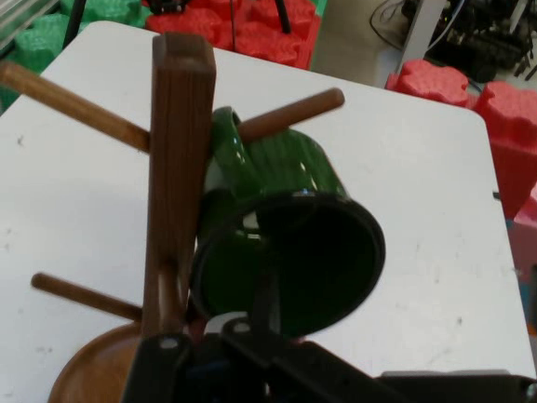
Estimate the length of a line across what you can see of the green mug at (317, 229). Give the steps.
Actual span: about 8.3 cm
Opposite edges: (201, 214), (384, 239)
Span in the image = sqrt((384 - 201)^2 + (239 - 214)^2) = 185 px
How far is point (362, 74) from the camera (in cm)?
200.4
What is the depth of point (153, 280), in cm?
28.4
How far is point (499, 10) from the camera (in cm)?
210.0
